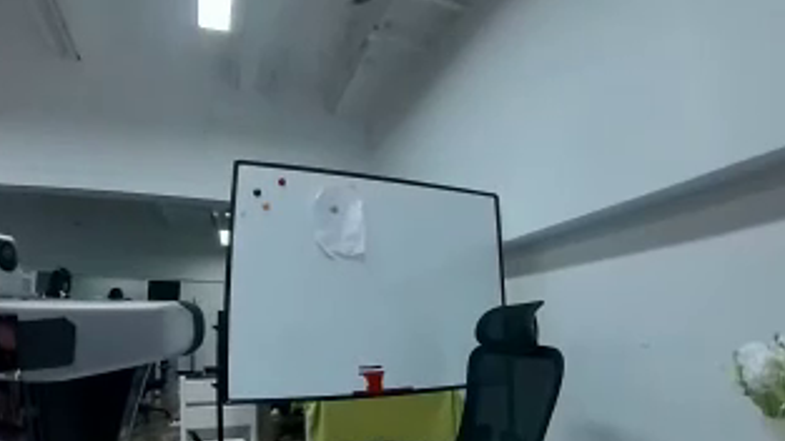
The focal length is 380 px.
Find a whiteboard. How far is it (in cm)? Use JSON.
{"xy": [312, 316], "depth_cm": 138.6}
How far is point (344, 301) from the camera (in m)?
1.444
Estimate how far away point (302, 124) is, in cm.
337.8
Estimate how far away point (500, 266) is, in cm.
175.9
